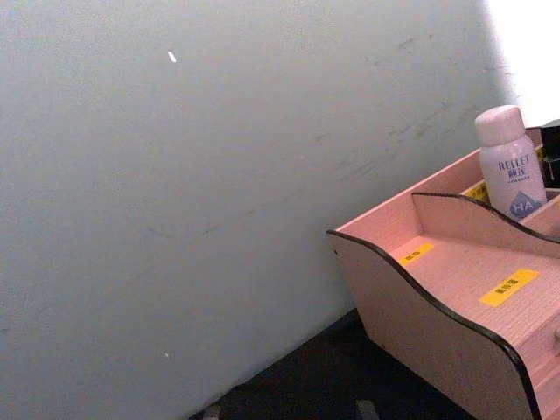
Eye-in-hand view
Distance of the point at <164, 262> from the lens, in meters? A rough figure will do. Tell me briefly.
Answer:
The distance between the lens and the point at <164, 262> is 0.40 meters.
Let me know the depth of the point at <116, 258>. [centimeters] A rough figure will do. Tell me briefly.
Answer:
Measured from the camera, the point at <116, 258> is 38 centimeters away.
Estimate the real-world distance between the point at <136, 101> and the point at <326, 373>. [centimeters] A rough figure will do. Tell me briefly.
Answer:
The real-world distance between the point at <136, 101> and the point at <326, 373> is approximately 38 centimeters.
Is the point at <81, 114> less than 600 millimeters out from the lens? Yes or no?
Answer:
yes
